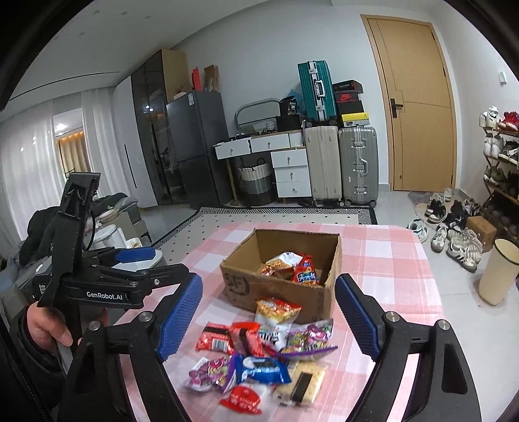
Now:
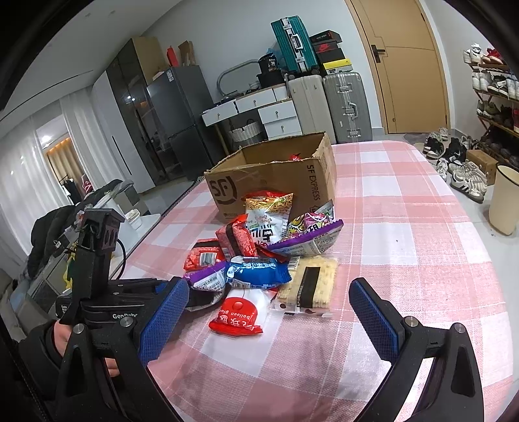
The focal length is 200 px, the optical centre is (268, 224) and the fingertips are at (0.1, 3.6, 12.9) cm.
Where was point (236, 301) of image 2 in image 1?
[244, 389]
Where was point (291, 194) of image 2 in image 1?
[299, 309]
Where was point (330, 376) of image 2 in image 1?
out of view
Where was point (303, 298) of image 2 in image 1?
[296, 395]
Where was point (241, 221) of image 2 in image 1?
[254, 329]
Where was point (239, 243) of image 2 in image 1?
[250, 346]
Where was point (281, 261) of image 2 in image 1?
[282, 360]
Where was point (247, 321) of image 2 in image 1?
[252, 406]
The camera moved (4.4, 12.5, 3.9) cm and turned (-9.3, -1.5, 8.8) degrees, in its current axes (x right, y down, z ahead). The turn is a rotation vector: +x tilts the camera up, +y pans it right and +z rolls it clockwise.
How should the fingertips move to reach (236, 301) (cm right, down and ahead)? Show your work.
Same point in image 1: (244, 389)
Lens distortion: too large to triangulate
Estimated depth ≈ 22.1 cm
Right of the camera ≈ -3.8 cm
Down from the camera ≈ 9.0 cm
Offset = (right, down, depth) − fingertips = (-3.8, 9.0, 22.1) − (0.1, 3.6, 12.9) = (-3.9, 5.4, 9.2) cm
Would closing now pinch that exact spot? no
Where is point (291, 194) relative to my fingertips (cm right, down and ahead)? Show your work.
Same point in image 1: (299, 309)
Lens distortion: too large to triangulate
Estimated depth ≈ 29.4 cm
Right of the camera = (x − centre x) × depth / focal length = (291 − 268) × 29.4 / 200 = 3.4 cm
Down from the camera = (y − centre y) × depth / focal length = (194 − 224) × 29.4 / 200 = -4.4 cm
Offset = (right, down, depth) − fingertips = (3.4, -4.4, 29.4) − (0.1, 3.6, 12.9) = (3.3, -8.0, 16.5) cm
Would closing now pinch that exact spot? no
